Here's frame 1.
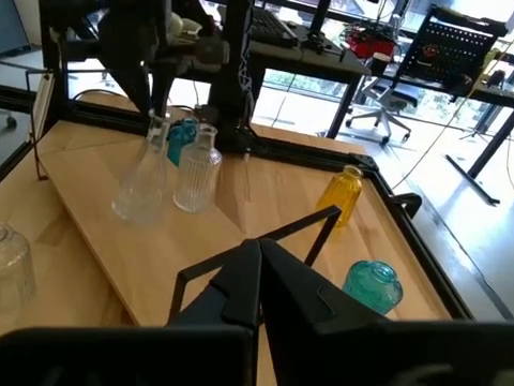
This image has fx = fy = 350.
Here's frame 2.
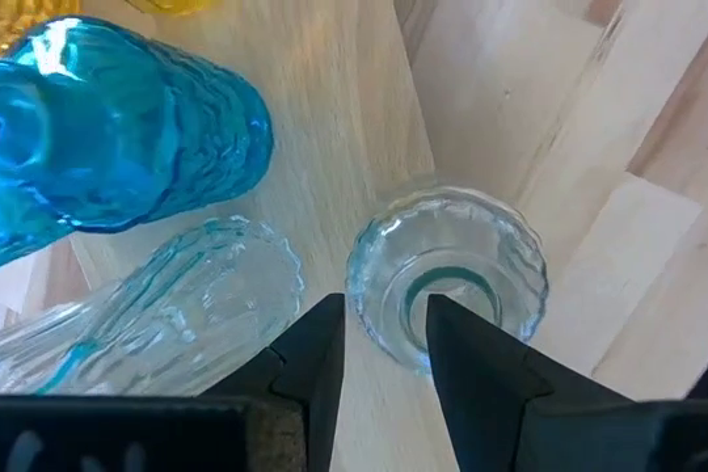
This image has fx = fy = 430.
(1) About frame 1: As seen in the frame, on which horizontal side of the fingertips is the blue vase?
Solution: Right
